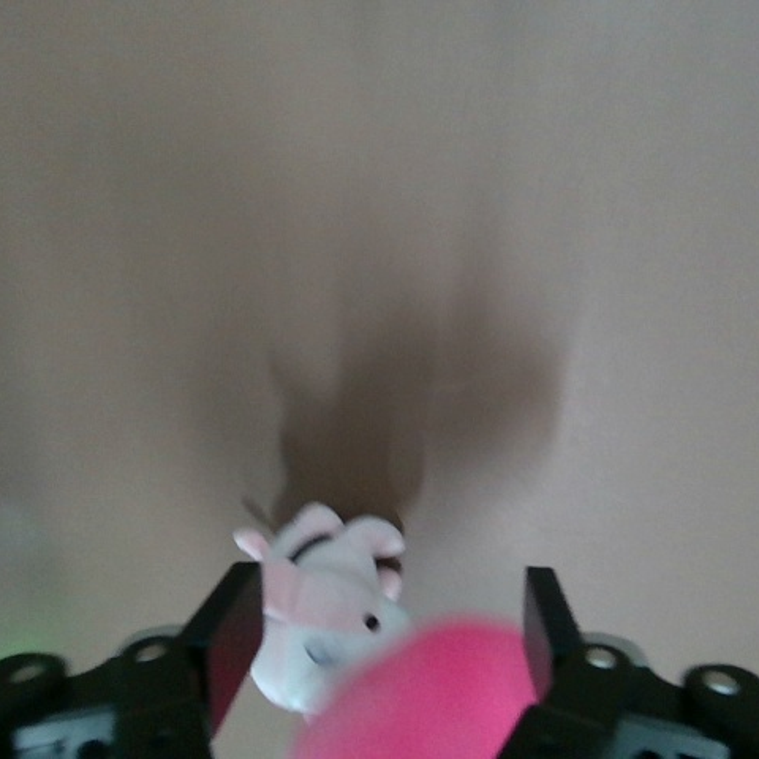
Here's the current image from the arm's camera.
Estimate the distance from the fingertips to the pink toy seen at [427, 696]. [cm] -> 9.7 cm.
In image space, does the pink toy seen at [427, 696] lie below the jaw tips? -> Yes.
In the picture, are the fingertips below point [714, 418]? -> Yes.
